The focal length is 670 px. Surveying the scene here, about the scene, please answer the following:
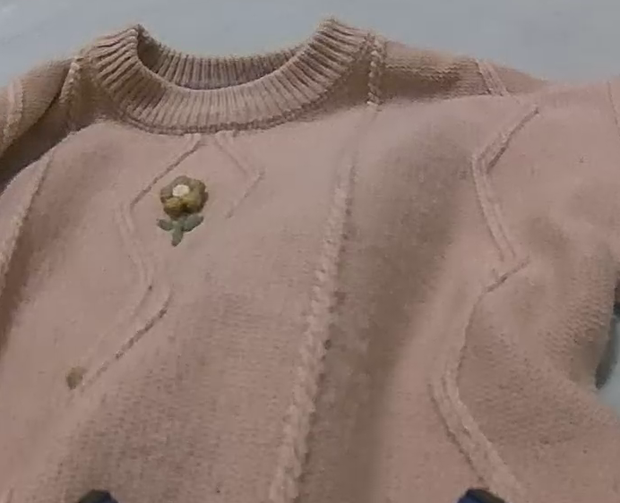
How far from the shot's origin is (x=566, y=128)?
0.326m

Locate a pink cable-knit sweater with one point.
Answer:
(281,286)

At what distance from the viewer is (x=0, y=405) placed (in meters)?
0.234

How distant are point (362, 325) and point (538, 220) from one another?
10.4cm

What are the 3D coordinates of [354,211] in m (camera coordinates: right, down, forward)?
(0.016, -0.015, 0.247)

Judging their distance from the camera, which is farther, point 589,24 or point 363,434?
point 589,24

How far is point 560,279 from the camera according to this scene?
238mm

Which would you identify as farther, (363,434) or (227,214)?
(227,214)

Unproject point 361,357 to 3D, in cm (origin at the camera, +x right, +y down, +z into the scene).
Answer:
(1.6, 3.3, 20.9)

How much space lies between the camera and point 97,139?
0.382 meters

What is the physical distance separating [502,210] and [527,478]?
0.132 metres

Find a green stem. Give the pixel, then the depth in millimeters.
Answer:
[177,231], 310 millimeters

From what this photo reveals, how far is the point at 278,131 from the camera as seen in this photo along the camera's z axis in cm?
37.6

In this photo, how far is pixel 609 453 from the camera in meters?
0.185

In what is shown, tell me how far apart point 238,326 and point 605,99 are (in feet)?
0.854

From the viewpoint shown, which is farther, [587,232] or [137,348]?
[587,232]

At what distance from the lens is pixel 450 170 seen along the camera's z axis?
30.0 centimetres

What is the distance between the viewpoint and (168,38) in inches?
22.20

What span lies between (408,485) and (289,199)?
4.95 inches
